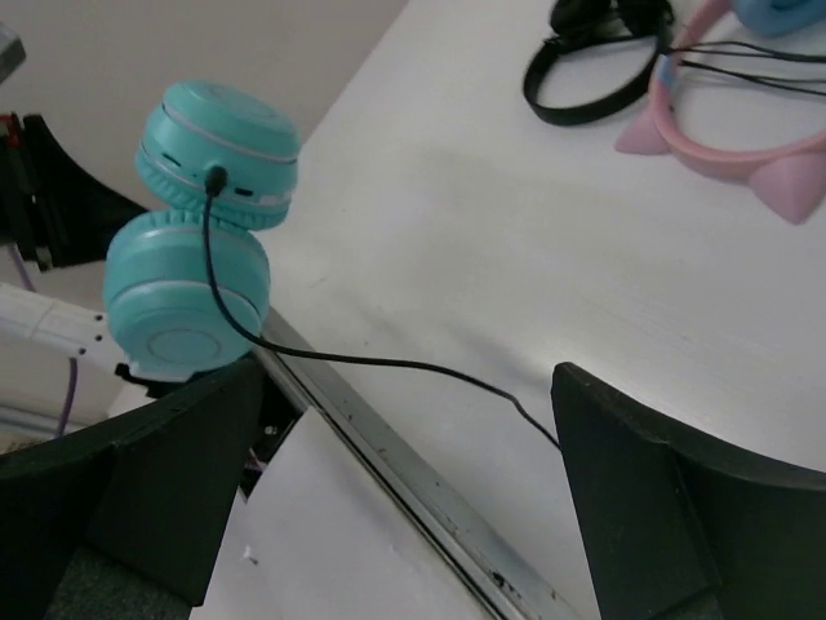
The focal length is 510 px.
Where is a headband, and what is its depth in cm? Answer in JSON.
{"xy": [784, 175], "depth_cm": 34.5}
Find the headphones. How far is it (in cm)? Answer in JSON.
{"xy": [168, 323], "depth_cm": 24.0}
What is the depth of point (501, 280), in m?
0.475
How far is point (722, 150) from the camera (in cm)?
37.6
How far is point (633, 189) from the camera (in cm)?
43.4
